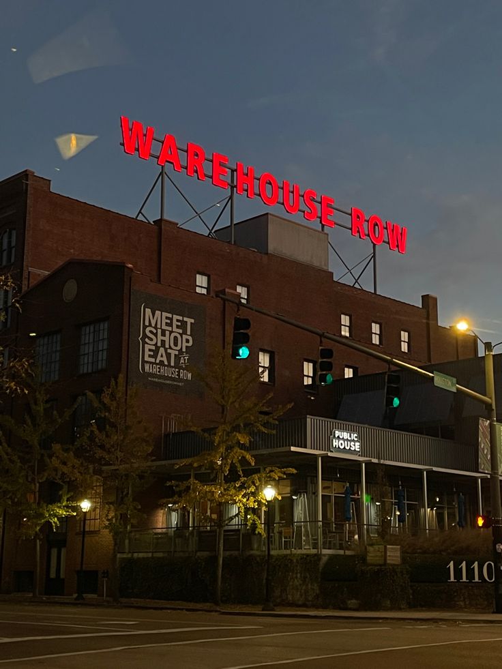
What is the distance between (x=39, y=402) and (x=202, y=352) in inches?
358

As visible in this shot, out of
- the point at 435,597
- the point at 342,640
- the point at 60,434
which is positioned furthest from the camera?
the point at 60,434

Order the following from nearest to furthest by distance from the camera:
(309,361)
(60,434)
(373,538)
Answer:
(373,538) < (60,434) < (309,361)

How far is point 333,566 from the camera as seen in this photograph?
36.7 metres

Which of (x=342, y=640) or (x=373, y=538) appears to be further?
(x=373, y=538)

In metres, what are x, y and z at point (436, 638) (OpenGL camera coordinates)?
(3.97, -6.49, -20.22)

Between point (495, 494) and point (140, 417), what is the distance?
792 inches

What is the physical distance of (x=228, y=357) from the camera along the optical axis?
39812mm

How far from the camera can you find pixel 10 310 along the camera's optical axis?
185 ft

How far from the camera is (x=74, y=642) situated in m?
18.9

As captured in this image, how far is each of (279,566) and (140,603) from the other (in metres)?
6.27

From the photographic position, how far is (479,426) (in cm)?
3084

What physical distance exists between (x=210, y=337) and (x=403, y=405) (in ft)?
41.5

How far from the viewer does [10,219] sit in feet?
181

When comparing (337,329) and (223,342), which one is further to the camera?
(337,329)

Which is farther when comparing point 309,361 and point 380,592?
point 309,361

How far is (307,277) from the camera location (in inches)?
2552

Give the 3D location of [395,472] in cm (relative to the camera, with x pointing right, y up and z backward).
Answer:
(727, -691, -4753)

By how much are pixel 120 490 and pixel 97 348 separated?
9736mm

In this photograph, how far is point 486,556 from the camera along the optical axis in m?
35.0

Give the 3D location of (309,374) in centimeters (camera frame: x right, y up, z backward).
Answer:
(373, -250, -5994)

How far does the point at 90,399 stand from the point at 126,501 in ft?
27.4

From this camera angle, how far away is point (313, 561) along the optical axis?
37.5 m
